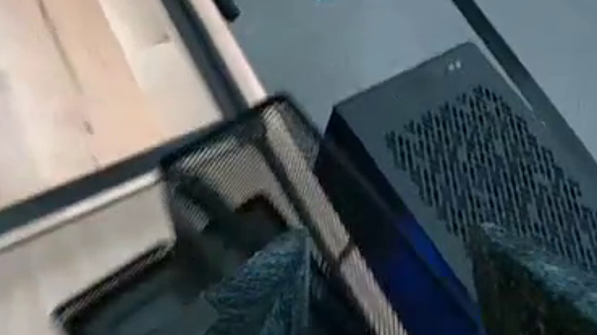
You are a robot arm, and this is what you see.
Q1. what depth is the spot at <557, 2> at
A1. ~159.0cm

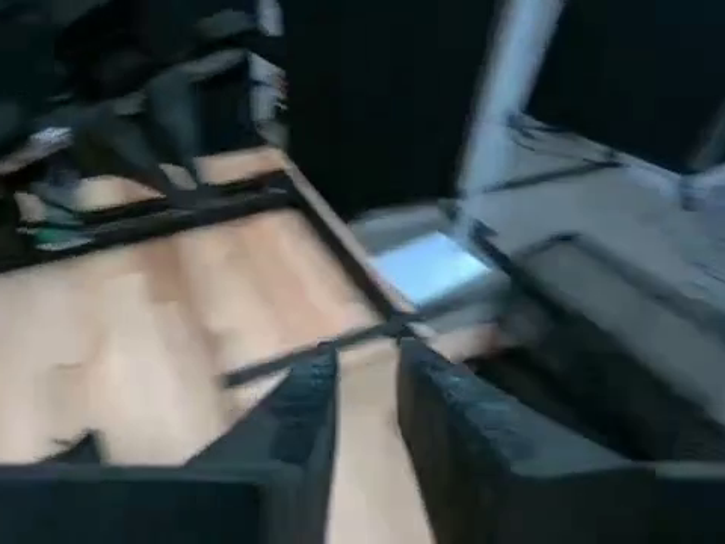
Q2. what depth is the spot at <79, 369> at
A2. ~46.2cm

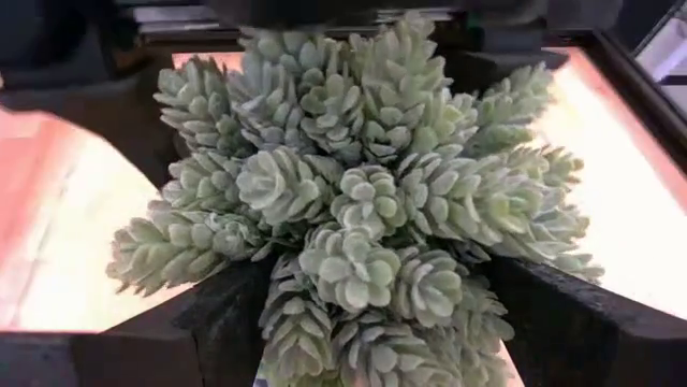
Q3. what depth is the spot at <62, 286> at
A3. ~20.3cm

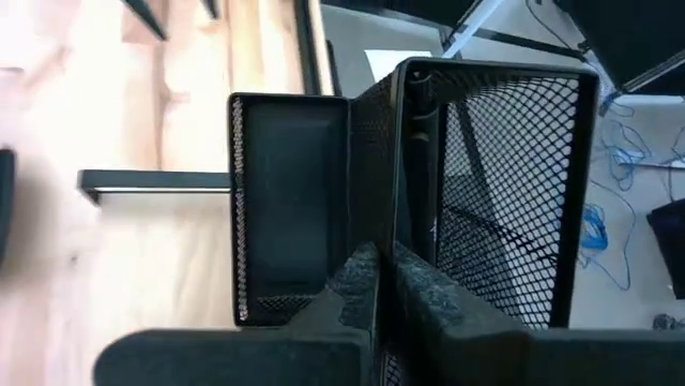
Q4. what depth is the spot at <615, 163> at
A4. ~189.5cm

